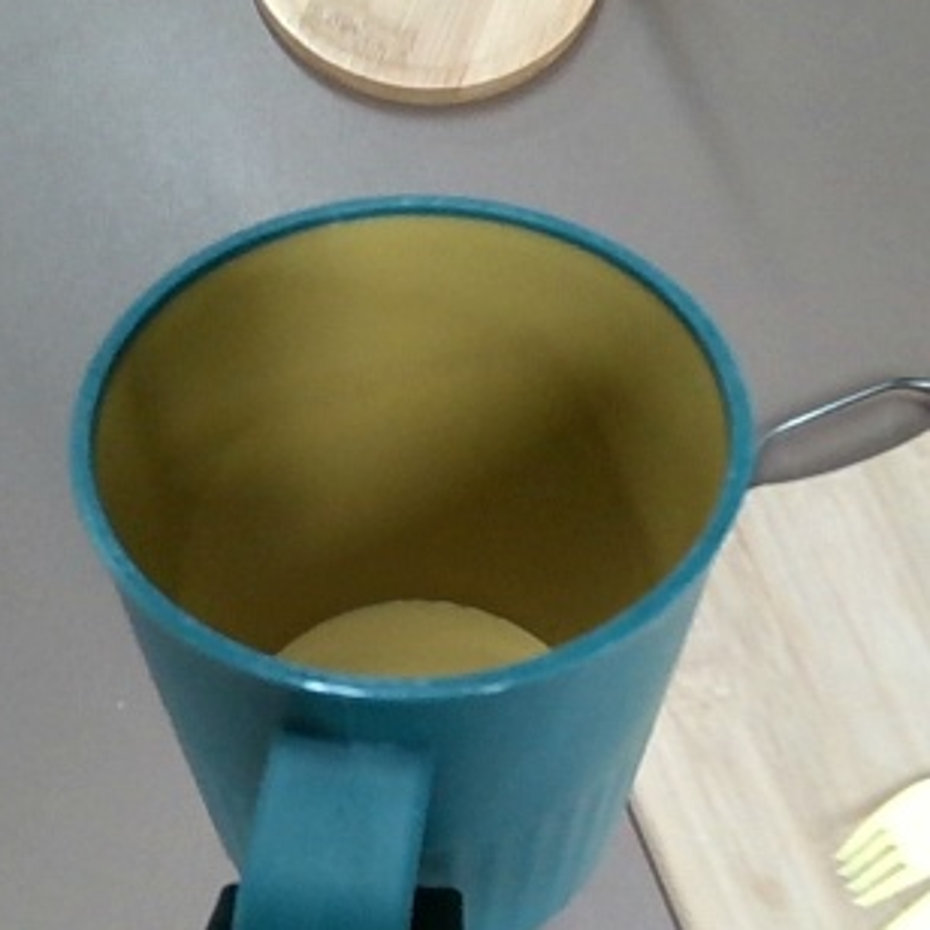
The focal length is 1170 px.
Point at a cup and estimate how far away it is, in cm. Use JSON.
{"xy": [421, 611], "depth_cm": 23.5}
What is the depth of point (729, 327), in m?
0.420
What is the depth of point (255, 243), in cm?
16.3
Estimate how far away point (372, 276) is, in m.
0.173
